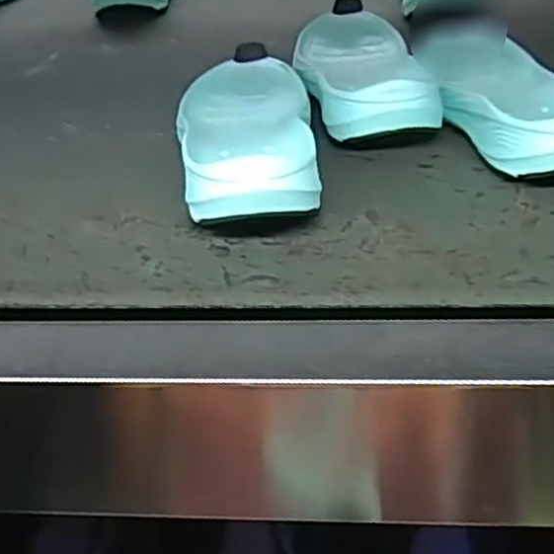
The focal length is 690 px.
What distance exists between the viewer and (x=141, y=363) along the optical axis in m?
0.295

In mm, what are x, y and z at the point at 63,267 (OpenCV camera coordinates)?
(-113, -5, 367)

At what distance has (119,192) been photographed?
1.436 feet

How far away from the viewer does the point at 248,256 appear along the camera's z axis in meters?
0.367

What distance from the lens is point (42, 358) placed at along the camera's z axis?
12.00 inches

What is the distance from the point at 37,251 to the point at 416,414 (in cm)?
28.9

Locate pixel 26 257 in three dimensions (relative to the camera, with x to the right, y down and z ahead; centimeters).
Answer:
(-13.7, -1.0, 37.6)

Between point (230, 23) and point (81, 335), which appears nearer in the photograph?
point (81, 335)

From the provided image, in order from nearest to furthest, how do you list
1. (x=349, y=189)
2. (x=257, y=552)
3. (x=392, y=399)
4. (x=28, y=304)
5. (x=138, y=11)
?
(x=28, y=304), (x=349, y=189), (x=392, y=399), (x=257, y=552), (x=138, y=11)

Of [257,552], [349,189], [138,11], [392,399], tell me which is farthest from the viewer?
[138,11]

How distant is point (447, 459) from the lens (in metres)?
0.499

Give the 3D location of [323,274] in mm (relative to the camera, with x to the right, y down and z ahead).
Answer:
(23, -1, 349)

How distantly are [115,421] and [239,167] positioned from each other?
0.430 meters

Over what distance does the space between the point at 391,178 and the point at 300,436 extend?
0.621 ft

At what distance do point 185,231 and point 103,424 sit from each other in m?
0.383

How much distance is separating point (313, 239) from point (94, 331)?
5.00 inches

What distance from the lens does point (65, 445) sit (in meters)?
0.696

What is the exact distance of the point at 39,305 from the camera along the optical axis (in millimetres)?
344

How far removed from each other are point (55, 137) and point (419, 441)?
346 mm

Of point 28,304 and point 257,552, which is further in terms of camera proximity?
point 257,552

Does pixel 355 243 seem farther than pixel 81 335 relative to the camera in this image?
Yes

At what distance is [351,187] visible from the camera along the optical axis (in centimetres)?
42.3

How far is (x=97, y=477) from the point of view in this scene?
69.5 cm
